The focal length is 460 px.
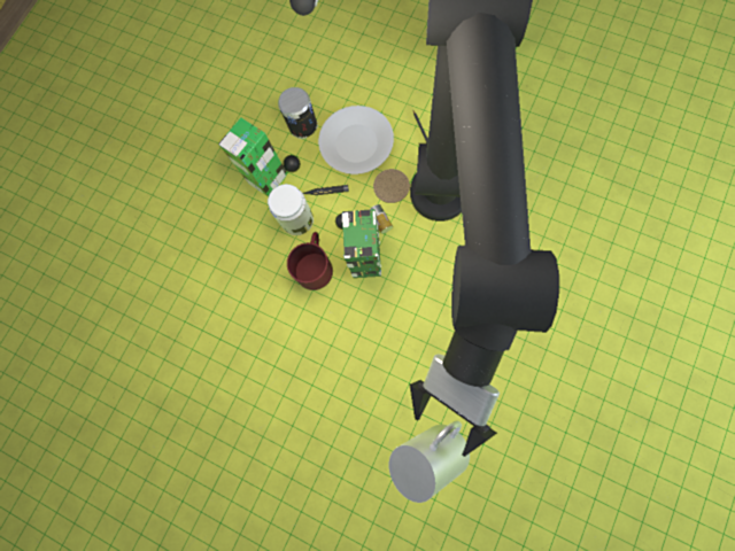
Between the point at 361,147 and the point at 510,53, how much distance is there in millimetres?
625

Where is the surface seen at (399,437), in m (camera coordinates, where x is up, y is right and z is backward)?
(-0.345, 0.067, -0.984)

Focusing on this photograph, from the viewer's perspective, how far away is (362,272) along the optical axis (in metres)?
1.019

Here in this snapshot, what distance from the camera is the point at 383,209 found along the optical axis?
1.077 meters

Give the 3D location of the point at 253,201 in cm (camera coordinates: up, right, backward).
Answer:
(18.1, -27.9, -113.1)

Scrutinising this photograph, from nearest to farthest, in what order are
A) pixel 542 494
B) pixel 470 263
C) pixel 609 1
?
pixel 470 263
pixel 542 494
pixel 609 1

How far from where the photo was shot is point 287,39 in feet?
4.035

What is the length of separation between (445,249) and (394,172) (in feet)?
0.738

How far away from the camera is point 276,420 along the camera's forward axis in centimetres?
101.0

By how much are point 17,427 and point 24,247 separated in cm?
42.9

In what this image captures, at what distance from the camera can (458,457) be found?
0.680 metres

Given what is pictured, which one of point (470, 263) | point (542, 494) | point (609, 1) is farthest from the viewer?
point (609, 1)

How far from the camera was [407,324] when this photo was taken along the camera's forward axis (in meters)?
1.037

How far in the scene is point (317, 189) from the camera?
3.631 feet

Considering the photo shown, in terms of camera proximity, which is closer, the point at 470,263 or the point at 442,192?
the point at 470,263

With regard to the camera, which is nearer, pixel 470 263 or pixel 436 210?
pixel 470 263

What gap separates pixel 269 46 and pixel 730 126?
3.776 ft

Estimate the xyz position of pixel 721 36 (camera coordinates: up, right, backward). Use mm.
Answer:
(590, 873, -1143)

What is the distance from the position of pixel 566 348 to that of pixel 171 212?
3.191 feet

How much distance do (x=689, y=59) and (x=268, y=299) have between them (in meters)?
1.175

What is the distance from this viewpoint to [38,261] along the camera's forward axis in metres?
1.136

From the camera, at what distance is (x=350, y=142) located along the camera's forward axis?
1.144 meters
